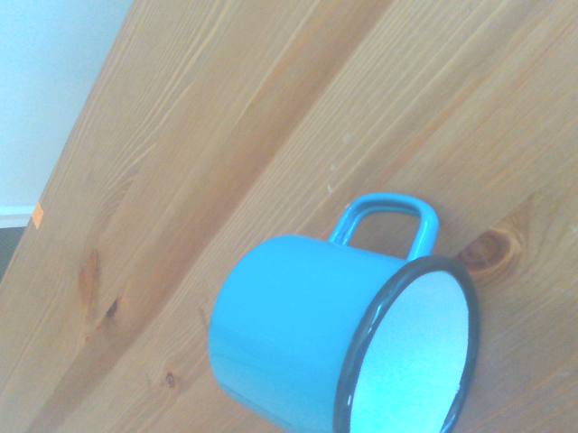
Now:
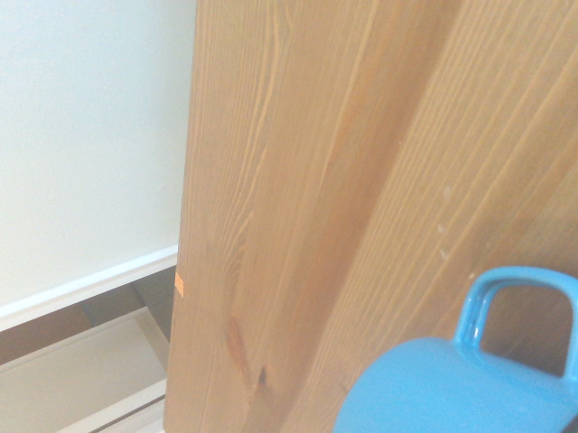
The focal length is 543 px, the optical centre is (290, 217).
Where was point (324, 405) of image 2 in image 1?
[175, 331]
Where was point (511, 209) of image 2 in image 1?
[391, 154]
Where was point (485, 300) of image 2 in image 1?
[355, 220]
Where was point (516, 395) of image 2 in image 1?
[377, 258]
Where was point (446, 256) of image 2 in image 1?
[331, 190]
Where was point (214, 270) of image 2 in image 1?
[89, 200]
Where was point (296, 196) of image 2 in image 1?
[208, 131]
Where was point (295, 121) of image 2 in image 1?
[228, 64]
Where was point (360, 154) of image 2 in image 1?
[281, 100]
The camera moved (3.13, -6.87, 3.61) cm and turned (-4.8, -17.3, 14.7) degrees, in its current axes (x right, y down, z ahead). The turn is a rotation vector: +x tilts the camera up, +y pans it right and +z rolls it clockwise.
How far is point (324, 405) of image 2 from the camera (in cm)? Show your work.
In image 1: (175, 331)
Lens distortion: small
With the camera's turn undone = (175, 331) rotated by (4.8, 17.3, -14.7) degrees = (366, 287)
Disparity in y = 287 − 405 = -118 px
Pixels from centre = 287 − 217 = 70 px
Depth = (focal length × move down − pixels from centre × move ahead) ÷ disparity = (543 × (-6.87) − 70 × 3.61) ÷ (-118) = (-3730.41 − 252.7) ÷ (-118) = -3983.11 ÷ (-118) = 33.8 cm
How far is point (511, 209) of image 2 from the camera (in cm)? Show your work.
In image 1: (391, 154)
Lens distortion: small
With the camera's turn undone = (391, 154) rotated by (4.8, 17.3, -14.7) degrees = (549, 49)
Disparity in y = 49 − 209 = -160 px
Pixels from centre = 49 − 217 = -168 px
Depth = (focal length × move down − pixels from centre × move ahead) ÷ disparity = (543 × (-6.87) − (-168) × 3.61) ÷ (-160) = (-3730.41 − (-606.48)) ÷ (-160) = -3123.93 ÷ (-160) = 19.5 cm
